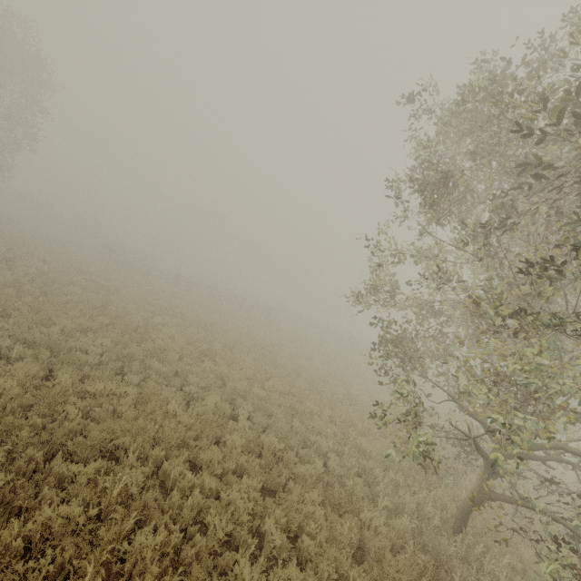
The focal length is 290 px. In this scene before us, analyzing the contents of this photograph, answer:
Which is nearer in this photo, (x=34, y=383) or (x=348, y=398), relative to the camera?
(x=34, y=383)

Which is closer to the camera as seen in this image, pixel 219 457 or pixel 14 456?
pixel 14 456

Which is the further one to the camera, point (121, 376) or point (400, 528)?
point (121, 376)

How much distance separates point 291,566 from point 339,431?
6.65 meters

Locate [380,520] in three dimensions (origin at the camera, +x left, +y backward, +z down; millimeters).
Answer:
(-1959, -6301, 4991)

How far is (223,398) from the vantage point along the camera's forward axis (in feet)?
31.7

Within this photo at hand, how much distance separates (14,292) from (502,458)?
16068 mm

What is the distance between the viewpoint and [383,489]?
694 centimetres

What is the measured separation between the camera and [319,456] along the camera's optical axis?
8945mm

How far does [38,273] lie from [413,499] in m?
19.7

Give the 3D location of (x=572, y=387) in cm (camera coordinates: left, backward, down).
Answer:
(-363, -374, 124)

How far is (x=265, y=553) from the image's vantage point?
5.00 metres

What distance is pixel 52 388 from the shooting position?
265 inches

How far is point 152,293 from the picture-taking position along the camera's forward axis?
21.8m

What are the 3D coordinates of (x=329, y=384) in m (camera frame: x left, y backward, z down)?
(-2.15, -16.19, 5.24)

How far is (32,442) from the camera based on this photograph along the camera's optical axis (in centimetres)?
504

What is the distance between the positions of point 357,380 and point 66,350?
15.7m

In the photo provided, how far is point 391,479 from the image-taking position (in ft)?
26.9

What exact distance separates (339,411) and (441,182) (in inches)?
393

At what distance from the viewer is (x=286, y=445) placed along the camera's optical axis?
8305 mm

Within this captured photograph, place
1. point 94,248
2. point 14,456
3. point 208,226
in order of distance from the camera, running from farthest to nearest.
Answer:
point 208,226 → point 94,248 → point 14,456

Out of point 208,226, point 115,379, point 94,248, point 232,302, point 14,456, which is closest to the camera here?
point 14,456

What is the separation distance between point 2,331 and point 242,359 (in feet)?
30.1
